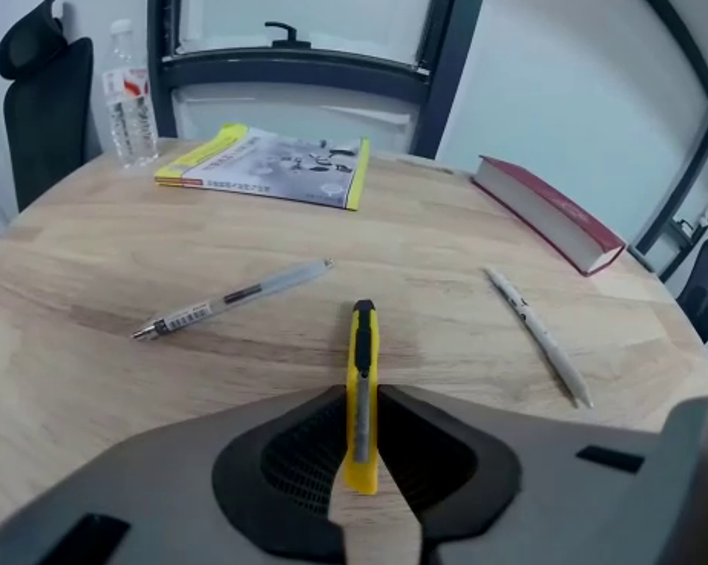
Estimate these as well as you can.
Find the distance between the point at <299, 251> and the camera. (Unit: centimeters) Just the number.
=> 18
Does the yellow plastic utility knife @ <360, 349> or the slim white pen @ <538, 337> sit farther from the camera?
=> slim white pen
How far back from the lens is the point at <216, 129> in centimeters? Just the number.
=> 68
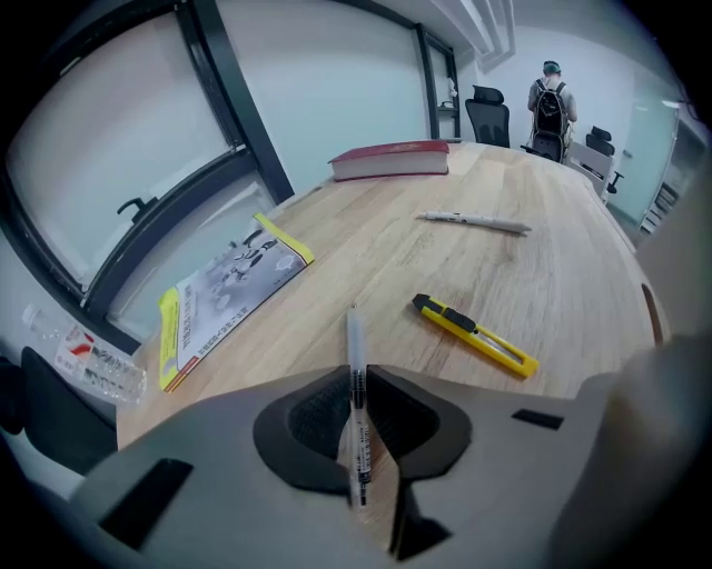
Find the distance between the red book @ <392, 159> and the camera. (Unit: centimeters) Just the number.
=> 30
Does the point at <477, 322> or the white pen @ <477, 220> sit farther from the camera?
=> white pen @ <477, 220>
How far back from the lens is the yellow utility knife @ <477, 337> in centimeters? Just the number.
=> 10
